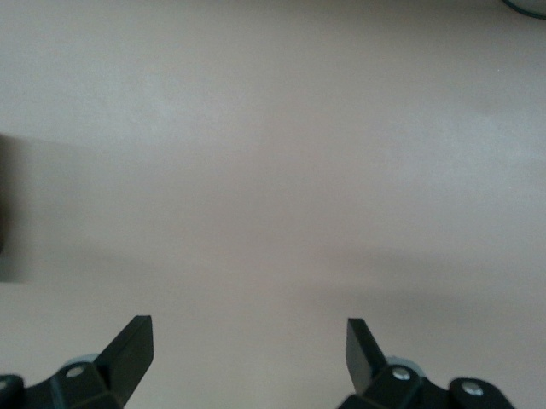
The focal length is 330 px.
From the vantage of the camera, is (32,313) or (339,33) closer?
(339,33)

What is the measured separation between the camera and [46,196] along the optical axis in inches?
21.91

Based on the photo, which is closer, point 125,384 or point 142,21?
point 125,384

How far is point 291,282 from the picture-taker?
1.864 ft

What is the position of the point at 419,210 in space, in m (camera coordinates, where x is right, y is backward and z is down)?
(0.242, -0.553, 0.009)

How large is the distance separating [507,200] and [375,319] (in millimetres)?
299

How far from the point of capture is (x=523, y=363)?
0.580 meters

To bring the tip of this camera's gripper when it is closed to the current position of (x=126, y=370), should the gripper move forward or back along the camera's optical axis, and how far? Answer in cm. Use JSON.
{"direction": "back", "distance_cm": 4.1}

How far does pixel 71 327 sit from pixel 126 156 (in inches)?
12.69

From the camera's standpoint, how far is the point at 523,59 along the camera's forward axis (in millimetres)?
523

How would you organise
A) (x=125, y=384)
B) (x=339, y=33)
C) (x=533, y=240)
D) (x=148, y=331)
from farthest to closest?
(x=533, y=240)
(x=339, y=33)
(x=148, y=331)
(x=125, y=384)

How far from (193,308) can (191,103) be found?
0.348 metres

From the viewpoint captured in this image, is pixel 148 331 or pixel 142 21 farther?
pixel 142 21

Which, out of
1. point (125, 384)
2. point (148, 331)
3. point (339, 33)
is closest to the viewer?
point (125, 384)

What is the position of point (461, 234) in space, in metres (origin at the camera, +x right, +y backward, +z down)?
(0.317, -0.556, 0.049)

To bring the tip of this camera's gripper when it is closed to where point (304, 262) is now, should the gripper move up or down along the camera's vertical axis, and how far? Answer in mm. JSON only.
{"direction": "down", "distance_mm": 36}

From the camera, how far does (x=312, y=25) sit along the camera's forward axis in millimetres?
521

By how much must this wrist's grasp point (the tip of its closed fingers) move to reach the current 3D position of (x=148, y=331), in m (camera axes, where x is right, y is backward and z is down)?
(-0.045, 0.020, -0.004)

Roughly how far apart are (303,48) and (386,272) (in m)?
0.396

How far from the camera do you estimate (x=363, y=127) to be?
1.767 feet

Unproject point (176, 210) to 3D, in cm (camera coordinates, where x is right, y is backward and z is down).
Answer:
(-16.7, -55.7, 0.7)

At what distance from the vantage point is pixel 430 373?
22.92 inches

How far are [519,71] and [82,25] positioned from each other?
2.318 ft

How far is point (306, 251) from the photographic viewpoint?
562 millimetres

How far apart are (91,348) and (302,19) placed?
66.8cm

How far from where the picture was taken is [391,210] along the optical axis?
55.3 cm

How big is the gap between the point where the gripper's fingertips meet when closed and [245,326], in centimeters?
44.3
